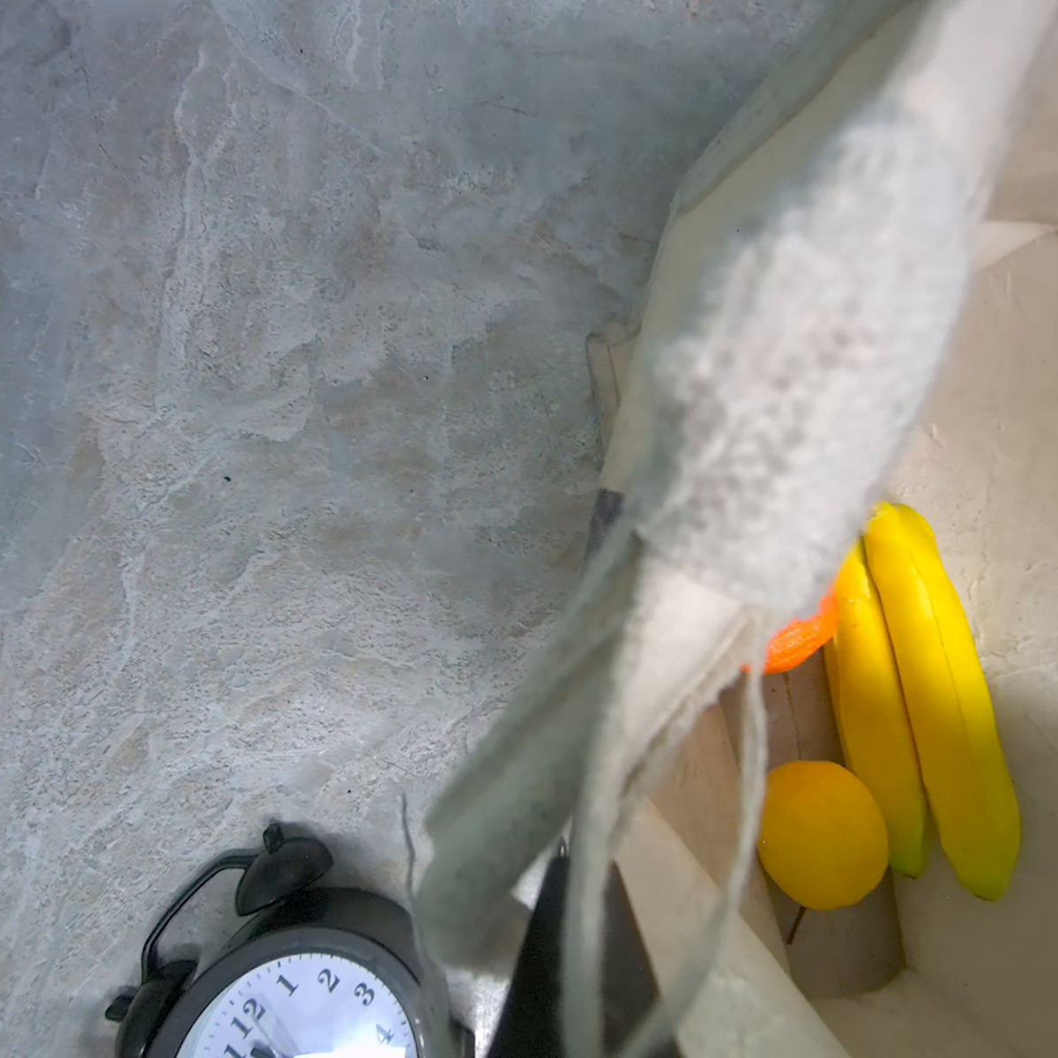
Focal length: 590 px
<question>Scanning the photo from top to bottom, do you reach the round black alarm clock located at (307,989) before the yellow fruit located at (824,828)?</question>
<answer>no</answer>
<question>Leave the rightmost of the two items and take the other. Which one gets taken, the yellow fruit located at (824,828) or the round black alarm clock located at (307,989)?</question>
<answer>the round black alarm clock</answer>
<question>Counting pixel columns from the left edge, does the yellow fruit located at (824,828) come after the middle column?</question>
<answer>yes</answer>
